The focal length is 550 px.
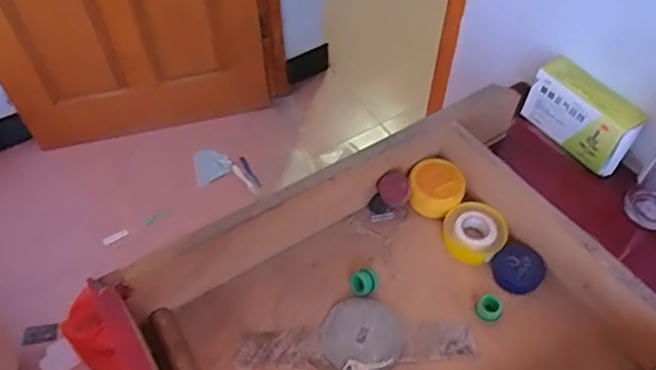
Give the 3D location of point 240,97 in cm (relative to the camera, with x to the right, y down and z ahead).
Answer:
(-33.9, -33.6, 211.3)

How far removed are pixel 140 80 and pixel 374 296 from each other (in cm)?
164.9

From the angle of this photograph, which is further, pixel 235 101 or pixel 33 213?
pixel 235 101

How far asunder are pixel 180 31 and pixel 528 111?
137.1 cm

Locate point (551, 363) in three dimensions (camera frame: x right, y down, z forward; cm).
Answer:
(23.5, 18.7, 57.6)

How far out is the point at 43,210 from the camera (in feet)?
6.28

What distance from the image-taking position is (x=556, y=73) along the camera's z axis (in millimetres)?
776

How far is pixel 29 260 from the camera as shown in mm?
1866

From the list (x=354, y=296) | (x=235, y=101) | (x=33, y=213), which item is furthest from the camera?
(x=235, y=101)

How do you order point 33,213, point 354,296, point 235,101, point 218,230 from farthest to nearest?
point 235,101 → point 33,213 → point 354,296 → point 218,230

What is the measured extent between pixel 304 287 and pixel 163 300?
0.16 m

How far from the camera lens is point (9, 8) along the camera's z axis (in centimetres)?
172.4

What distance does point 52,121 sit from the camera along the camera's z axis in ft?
6.67

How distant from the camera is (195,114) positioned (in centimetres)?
212.3

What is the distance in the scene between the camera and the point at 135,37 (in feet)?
6.11

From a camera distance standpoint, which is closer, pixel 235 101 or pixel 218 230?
pixel 218 230

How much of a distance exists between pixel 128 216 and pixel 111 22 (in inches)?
25.63

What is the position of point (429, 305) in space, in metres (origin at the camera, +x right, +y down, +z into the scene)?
(0.113, 0.135, 0.613)

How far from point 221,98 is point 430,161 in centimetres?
153.9

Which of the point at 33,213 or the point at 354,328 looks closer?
the point at 354,328

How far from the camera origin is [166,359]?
551mm

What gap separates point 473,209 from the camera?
668 millimetres

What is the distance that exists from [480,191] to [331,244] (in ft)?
0.65
